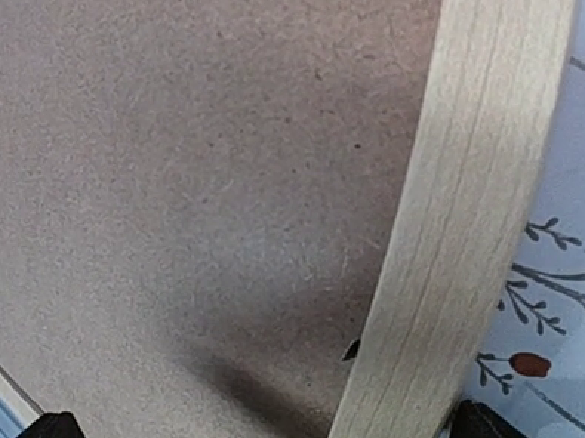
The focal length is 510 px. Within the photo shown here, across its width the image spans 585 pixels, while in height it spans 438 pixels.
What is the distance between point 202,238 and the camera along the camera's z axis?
10.4 cm

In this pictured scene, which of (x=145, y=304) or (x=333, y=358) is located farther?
(x=145, y=304)

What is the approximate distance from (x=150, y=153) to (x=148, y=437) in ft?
0.271

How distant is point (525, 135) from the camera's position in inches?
2.56

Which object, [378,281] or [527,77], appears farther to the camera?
[378,281]

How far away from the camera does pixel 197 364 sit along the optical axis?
0.373 ft

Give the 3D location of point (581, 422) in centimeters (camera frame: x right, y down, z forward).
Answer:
(5.0, 3.6, 7.3)

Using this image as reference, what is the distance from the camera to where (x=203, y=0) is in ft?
0.301

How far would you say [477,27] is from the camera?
6.5 cm

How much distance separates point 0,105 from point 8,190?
0.093 ft

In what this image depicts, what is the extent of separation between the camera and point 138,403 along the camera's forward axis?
0.131 m

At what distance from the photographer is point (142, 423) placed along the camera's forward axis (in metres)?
0.132

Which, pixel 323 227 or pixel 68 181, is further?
pixel 68 181

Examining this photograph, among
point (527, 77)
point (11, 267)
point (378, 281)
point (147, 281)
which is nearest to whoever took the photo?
point (527, 77)

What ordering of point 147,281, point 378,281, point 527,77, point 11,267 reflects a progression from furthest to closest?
point 11,267, point 147,281, point 378,281, point 527,77

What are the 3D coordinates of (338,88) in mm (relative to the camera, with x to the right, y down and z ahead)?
(8, -22, 82)

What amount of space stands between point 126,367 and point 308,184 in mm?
79

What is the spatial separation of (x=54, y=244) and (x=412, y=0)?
0.118 meters

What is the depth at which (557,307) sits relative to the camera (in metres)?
0.073

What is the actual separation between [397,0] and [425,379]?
62 mm

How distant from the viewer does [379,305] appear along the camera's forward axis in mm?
83

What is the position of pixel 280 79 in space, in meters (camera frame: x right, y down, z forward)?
(-0.002, -0.025, 0.087)

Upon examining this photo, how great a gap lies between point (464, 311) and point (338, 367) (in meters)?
0.029
